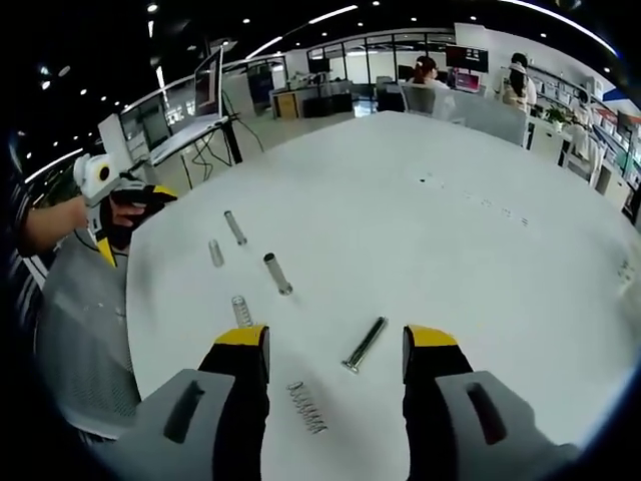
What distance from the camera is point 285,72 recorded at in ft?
14.334

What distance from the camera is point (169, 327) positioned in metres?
0.208

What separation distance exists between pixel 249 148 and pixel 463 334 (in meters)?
3.785

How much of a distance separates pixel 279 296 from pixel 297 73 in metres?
6.127

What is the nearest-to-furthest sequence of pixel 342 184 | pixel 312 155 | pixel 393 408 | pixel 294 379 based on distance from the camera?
pixel 393 408 → pixel 294 379 → pixel 342 184 → pixel 312 155

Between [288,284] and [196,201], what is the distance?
38.8cm

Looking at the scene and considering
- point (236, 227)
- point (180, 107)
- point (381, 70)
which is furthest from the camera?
point (381, 70)

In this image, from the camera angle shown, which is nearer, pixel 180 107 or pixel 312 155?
pixel 312 155

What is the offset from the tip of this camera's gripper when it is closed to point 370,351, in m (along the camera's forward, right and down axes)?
(0.047, 0.034, 0.042)

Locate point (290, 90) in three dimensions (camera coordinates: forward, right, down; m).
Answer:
(4.247, -0.908, -3.600)

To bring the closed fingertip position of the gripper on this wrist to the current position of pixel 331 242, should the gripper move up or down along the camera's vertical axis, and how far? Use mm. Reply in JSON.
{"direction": "up", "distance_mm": 56}

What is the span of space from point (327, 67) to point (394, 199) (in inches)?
209.98

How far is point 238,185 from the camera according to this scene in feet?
1.544

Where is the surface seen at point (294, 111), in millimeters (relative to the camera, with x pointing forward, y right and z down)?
(4459, -800, -3050)

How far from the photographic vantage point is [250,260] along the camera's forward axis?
282mm

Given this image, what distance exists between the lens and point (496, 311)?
16.7 cm

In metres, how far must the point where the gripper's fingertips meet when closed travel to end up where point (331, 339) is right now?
0.071

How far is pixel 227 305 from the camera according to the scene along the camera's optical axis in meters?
0.230

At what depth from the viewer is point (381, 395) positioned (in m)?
0.140

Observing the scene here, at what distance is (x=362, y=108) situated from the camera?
177.48 inches

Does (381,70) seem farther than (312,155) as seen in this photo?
Yes

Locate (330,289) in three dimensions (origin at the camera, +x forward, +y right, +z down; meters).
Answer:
(0.231, 0.002, 0.057)

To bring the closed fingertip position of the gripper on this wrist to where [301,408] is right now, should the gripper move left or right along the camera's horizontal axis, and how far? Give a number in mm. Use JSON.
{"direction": "left", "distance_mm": 27}

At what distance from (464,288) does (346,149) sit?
456mm

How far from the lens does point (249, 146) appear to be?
332.2cm

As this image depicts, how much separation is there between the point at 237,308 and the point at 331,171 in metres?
0.334
